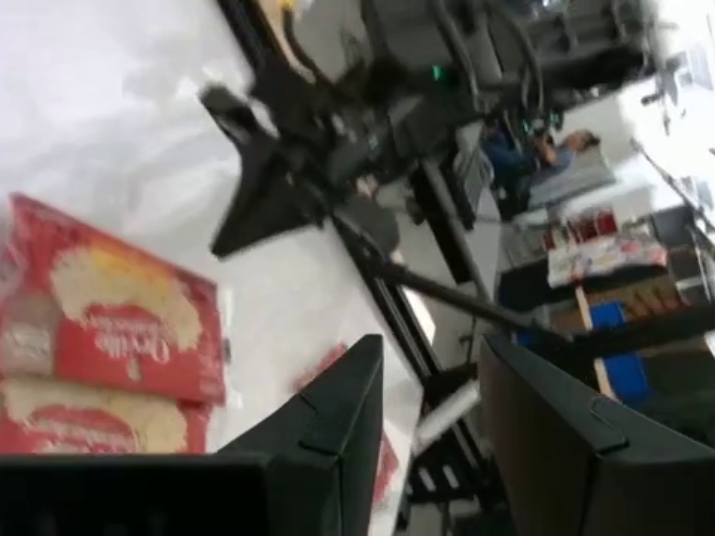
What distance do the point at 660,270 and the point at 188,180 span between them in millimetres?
4467

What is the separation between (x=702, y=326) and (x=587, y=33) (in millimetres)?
395

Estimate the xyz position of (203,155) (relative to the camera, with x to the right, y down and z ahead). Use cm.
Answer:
(-14.1, -10.4, 45.4)

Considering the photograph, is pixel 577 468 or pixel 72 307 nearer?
pixel 577 468

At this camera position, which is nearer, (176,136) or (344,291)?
(176,136)

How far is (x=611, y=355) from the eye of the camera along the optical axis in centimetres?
61.6

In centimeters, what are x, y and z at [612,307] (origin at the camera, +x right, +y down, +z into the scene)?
(177.8, 27.5, 323.2)

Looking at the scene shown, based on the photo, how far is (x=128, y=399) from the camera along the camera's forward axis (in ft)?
0.996

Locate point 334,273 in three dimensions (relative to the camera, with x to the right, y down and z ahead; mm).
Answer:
(-28, 7, 601)

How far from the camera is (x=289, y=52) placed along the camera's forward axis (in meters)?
0.657

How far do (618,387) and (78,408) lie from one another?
3131 millimetres

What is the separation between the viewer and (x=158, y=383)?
317 millimetres

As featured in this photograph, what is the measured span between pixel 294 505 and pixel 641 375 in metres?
3.329

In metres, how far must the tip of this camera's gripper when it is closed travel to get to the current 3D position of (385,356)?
0.552

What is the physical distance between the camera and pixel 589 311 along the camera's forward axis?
3252 millimetres

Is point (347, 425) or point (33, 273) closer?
point (347, 425)

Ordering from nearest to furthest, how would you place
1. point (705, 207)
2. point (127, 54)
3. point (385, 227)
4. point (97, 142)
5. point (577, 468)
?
point (577, 468), point (385, 227), point (97, 142), point (127, 54), point (705, 207)

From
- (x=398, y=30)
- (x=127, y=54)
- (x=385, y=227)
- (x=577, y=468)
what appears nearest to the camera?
(x=577, y=468)

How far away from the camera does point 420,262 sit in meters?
0.890

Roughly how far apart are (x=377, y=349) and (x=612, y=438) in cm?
4.6

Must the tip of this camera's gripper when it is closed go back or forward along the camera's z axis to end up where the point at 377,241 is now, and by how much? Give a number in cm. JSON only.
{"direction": "forward", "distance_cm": 20.3}

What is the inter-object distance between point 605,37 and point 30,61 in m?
0.444

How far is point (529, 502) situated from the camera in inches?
3.01

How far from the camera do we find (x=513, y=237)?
5.277 meters

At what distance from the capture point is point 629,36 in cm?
41.0

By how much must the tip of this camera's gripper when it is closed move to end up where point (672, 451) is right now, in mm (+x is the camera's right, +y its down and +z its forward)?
(20, 2, -54)

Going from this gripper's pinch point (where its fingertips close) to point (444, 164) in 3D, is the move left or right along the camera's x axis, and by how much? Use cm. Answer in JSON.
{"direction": "right", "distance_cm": 16.4}
